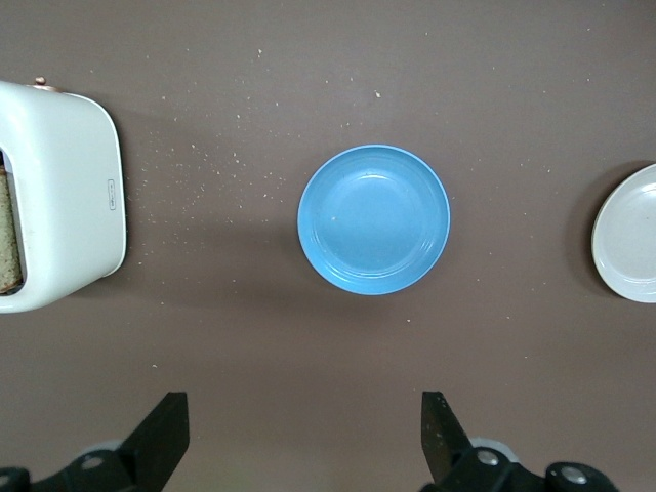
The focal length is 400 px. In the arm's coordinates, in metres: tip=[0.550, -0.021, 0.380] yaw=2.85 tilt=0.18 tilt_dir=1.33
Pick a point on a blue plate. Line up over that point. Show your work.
Blue plate: at (375, 218)
Where the gripper would land: (320, 221)
Error right in the picture ≈ 0.073 m
Error up in the picture ≈ 0.002 m
Picture right, in the arm's axes = (cos(yaw), sin(yaw)) = (cos(2.85), sin(2.85)) = (-0.958, 0.287)
Picture up, in the arm's axes = (-sin(yaw), cos(yaw)) = (-0.287, -0.958)
Move = error right × picture right + error up × picture up = 0.073 × (-0.958, 0.287) + 0.002 × (-0.287, -0.958) = (-0.071, 0.019) m
New position = tip + move = (0.550, -0.021) + (-0.071, 0.019) = (0.479, -0.002) m
Length of the move = √((-0.071)² + 0.019²) = 0.073 m
Lined up before the move (within 0.02 m)? 0.073 ≥ 0.02, so no
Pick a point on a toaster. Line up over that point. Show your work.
Toaster: at (67, 194)
Where the gripper would land: (320, 221)
Error right in the picture ≈ -0.253 m
Error up in the picture ≈ 0.058 m
Picture right, in the arm's axes = (cos(yaw), sin(yaw)) = (cos(2.85), sin(2.85)) = (-0.958, 0.287)
Picture up, in the arm's axes = (-sin(yaw), cos(yaw)) = (-0.287, -0.958)
Move = error right × picture right + error up × picture up = -0.253 × (-0.958, 0.287) + 0.058 × (-0.287, -0.958) = (0.226, -0.128) m
New position = tip + move = (0.550, -0.021) + (0.226, -0.128) = (0.776, -0.149) m
Length of the move = √(0.226² + (-0.128)²) = 0.260 m
Lined up before the move (within 0.02 m)? 0.260 ≥ 0.02, so no
